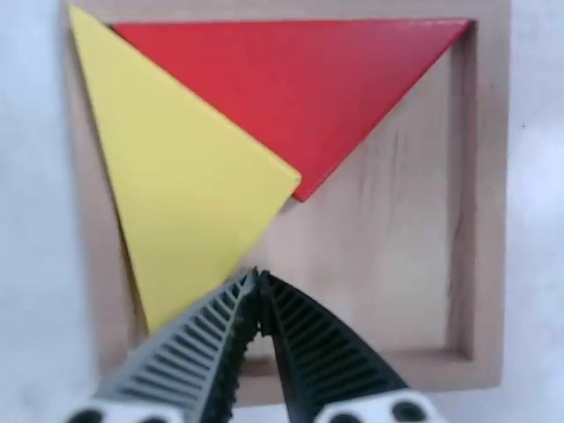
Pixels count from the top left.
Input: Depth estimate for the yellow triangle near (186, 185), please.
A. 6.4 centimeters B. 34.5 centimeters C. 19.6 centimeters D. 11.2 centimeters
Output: D.
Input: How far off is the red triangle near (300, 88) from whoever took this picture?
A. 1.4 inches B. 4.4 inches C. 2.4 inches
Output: B.
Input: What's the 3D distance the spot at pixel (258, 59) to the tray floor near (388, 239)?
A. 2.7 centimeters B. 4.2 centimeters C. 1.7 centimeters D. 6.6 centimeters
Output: D.
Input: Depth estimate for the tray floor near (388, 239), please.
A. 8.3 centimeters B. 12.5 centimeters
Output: B.
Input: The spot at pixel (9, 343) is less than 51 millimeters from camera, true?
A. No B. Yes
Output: A.
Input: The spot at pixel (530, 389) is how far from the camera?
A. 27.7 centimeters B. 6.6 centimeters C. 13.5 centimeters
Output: C.
